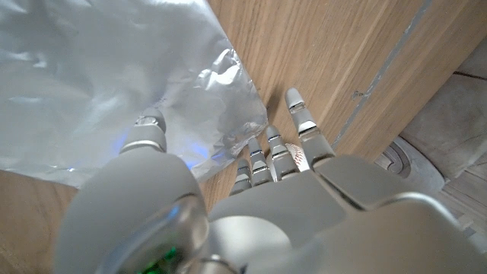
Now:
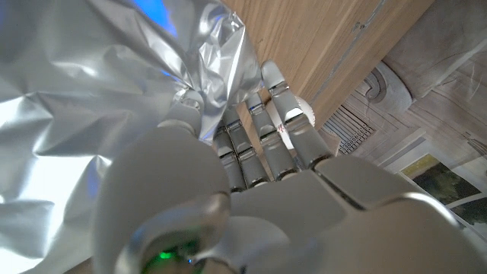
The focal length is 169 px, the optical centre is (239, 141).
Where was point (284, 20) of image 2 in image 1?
[279, 76]
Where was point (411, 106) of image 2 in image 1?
[445, 187]
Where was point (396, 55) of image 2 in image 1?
[414, 132]
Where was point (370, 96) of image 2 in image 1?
[392, 170]
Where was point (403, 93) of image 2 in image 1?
[431, 171]
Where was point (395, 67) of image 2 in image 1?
[415, 143]
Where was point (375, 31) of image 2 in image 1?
[380, 103]
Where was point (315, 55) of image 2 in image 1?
[316, 113]
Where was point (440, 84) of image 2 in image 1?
[473, 164]
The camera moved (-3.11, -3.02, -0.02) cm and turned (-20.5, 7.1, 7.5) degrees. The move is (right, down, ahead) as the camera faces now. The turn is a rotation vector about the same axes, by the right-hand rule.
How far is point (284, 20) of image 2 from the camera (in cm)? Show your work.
Match in image 1: (279, 76)
Lens distortion: small, but non-square pixels can throw off triangulation
Depth ≈ 15.2 cm
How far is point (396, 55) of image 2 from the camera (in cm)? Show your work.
Match in image 1: (414, 132)
Lens distortion: small, but non-square pixels can throw off triangulation
Depth ≈ 43.4 cm
